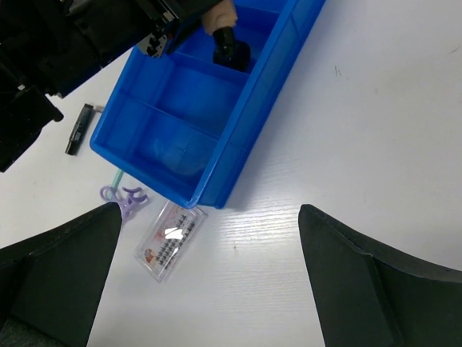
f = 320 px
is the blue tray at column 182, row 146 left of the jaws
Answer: Yes
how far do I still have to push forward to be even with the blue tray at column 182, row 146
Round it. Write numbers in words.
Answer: Twenty-four centimetres
